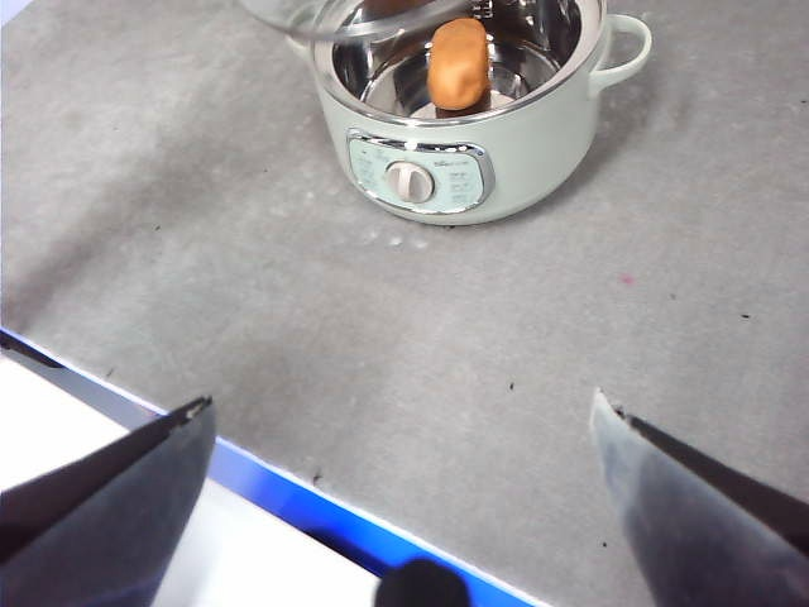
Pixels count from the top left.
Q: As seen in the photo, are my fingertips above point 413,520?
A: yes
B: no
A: A
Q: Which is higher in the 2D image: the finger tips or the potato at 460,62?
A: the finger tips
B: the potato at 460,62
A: B
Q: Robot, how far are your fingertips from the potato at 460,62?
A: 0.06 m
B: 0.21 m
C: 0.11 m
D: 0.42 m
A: D
